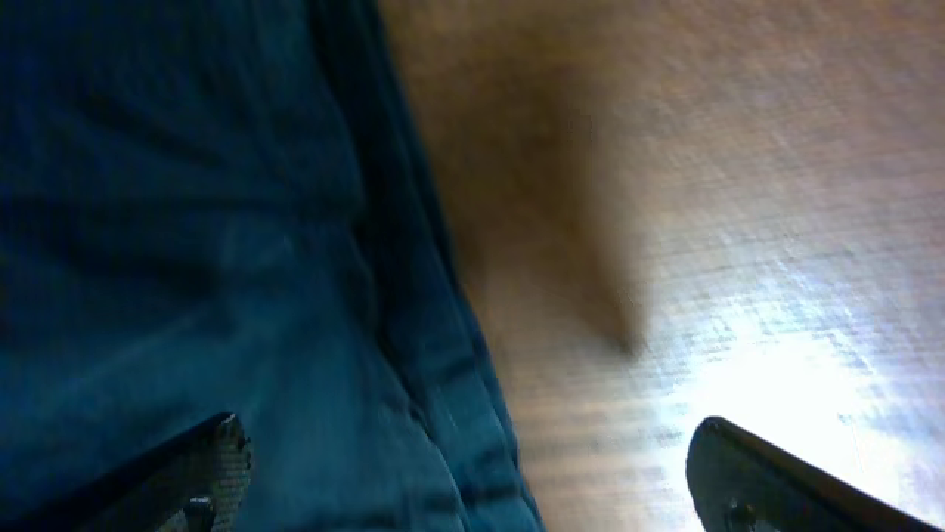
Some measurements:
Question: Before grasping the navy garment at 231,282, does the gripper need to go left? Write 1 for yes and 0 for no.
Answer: 1

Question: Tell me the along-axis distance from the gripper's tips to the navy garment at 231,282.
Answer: 33 millimeters more.

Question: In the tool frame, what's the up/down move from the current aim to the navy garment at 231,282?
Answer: Move 18 millimeters up.

